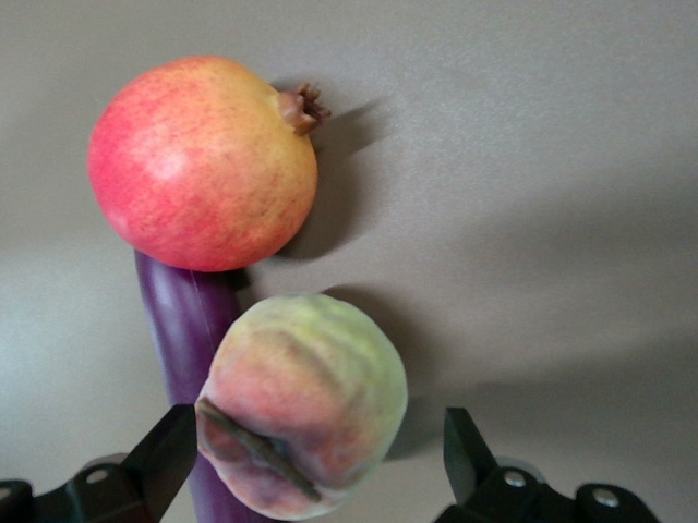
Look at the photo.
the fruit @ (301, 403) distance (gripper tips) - 3.9cm.
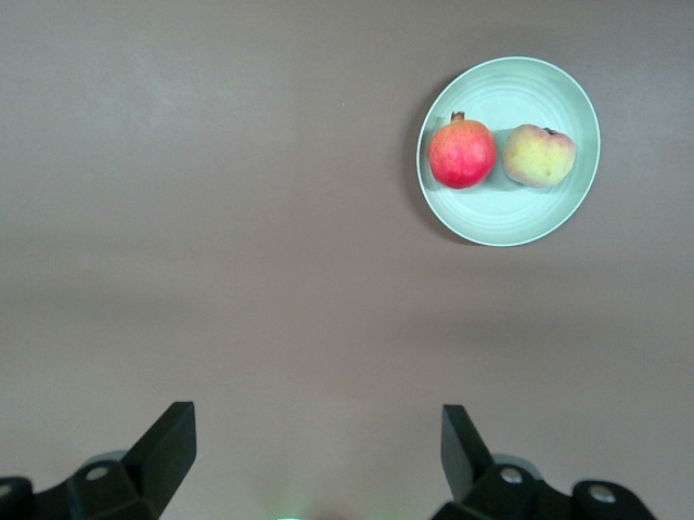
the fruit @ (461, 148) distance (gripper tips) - 37.1cm.
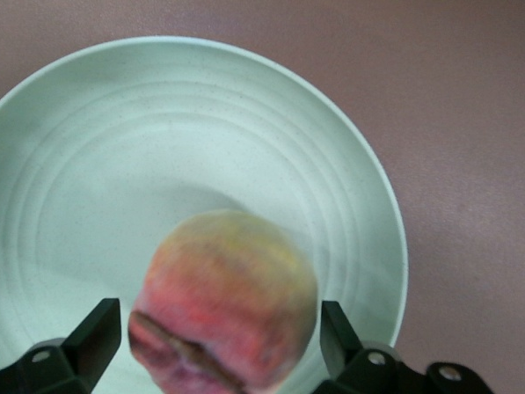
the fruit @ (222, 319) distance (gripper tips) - 2.4cm.
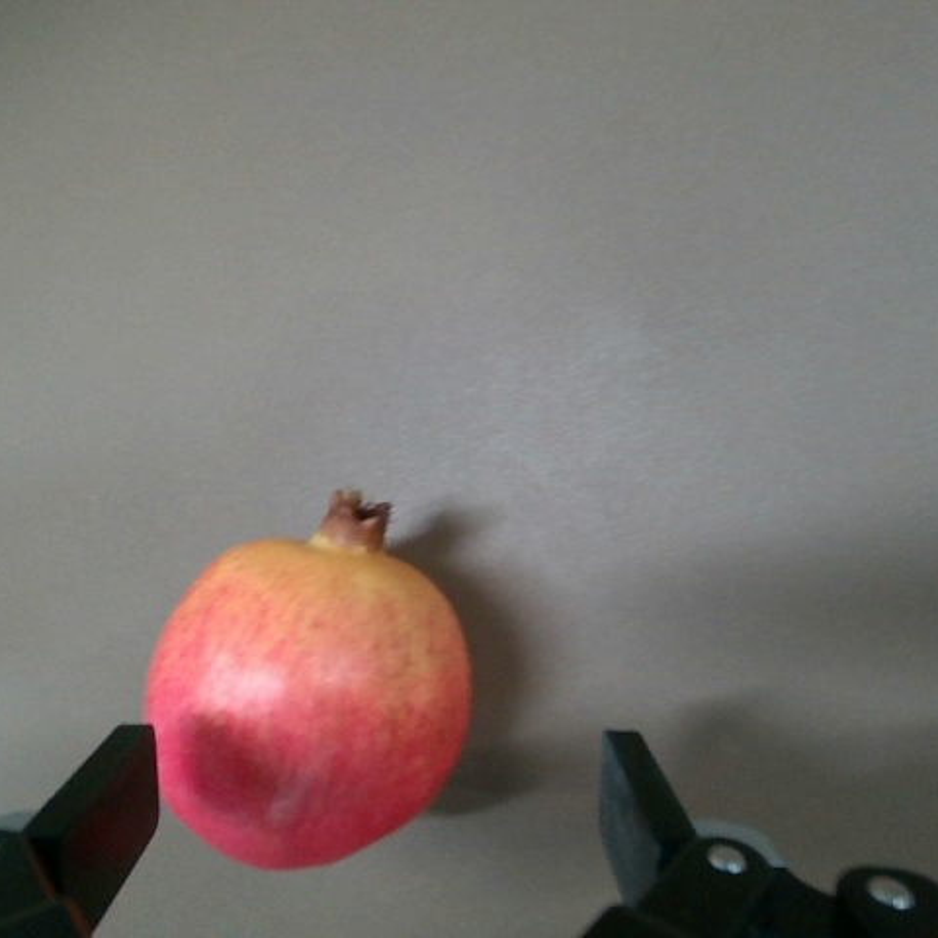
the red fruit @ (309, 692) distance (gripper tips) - 2.4cm.
